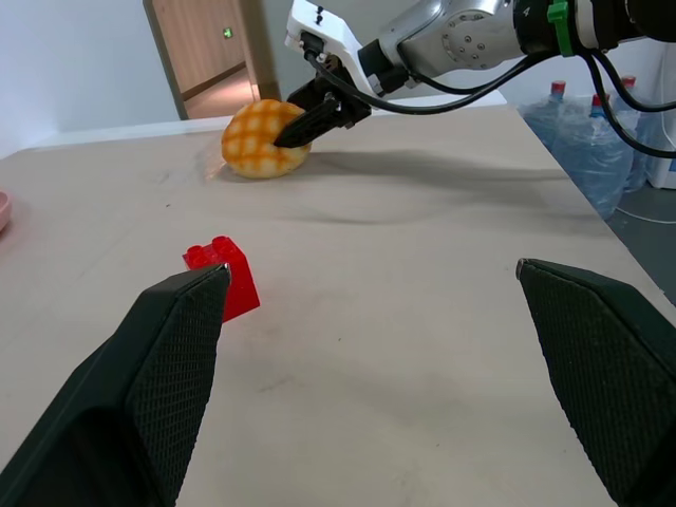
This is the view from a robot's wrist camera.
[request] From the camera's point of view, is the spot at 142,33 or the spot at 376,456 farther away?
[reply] the spot at 142,33
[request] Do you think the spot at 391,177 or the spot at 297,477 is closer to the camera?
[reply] the spot at 297,477
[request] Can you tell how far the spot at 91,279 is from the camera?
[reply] 12.6 inches
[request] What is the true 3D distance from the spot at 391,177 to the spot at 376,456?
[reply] 10.9 inches
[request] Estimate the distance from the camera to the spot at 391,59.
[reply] 14.3 inches
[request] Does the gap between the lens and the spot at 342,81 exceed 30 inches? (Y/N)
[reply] N
